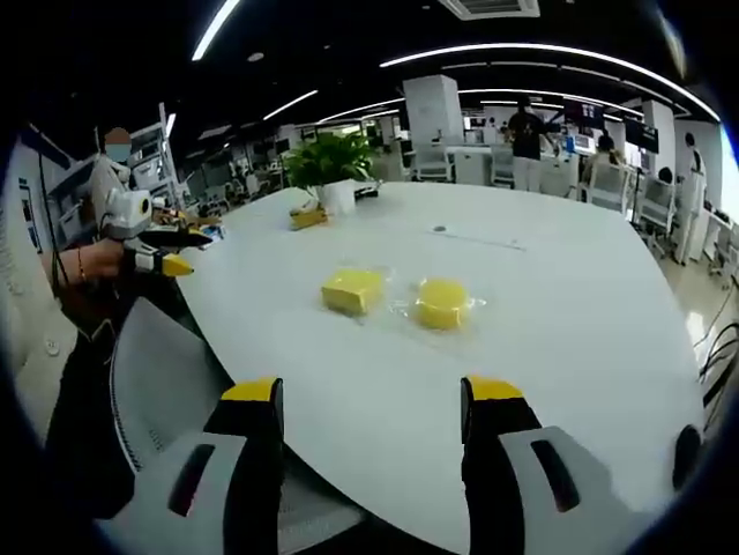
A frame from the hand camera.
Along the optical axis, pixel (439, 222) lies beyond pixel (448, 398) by 45.2 cm.
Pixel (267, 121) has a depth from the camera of 502.6 cm.
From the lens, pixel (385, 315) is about 39.3 cm away.
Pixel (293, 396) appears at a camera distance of 27.8 cm.
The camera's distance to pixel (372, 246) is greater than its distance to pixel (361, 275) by 19.0 cm.
